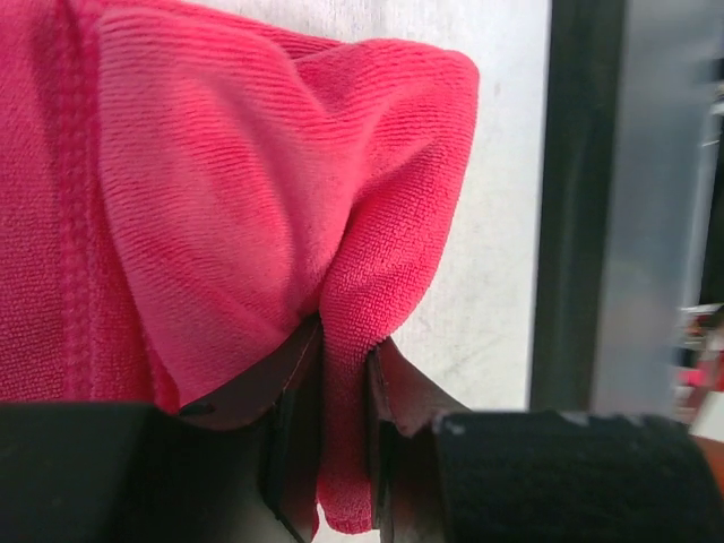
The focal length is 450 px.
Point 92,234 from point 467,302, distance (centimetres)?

18.2 centimeters

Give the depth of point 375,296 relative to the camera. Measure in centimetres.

11.9 centimeters

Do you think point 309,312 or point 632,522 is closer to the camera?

point 632,522

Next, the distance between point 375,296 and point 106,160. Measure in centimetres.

7.0 centimeters

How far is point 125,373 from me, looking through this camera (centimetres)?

11.1 centimeters

